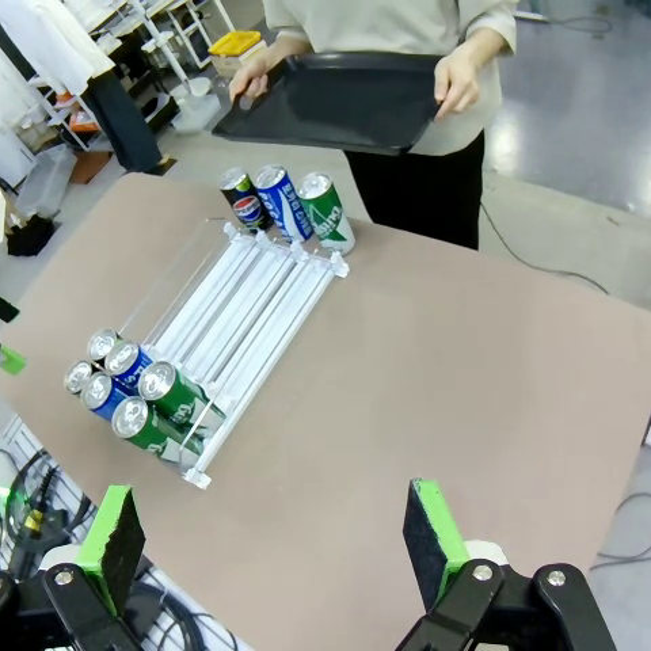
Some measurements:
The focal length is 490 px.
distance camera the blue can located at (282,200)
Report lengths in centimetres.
about 71.0 centimetres
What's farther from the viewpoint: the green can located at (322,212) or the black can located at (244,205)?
the black can
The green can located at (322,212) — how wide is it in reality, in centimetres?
about 5.1 centimetres
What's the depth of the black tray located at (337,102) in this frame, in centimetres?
about 74.9 centimetres
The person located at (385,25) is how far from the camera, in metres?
about 0.681 metres
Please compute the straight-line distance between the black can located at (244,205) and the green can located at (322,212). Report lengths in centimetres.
about 16.5 centimetres
